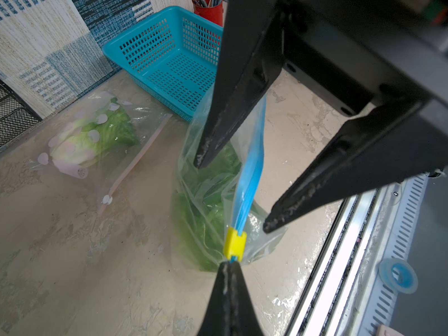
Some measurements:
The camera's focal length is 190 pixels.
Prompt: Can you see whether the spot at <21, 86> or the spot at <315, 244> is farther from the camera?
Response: the spot at <21, 86>

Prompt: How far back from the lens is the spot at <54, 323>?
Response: roughly 325 mm

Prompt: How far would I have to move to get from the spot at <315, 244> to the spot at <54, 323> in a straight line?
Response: roughly 469 mm

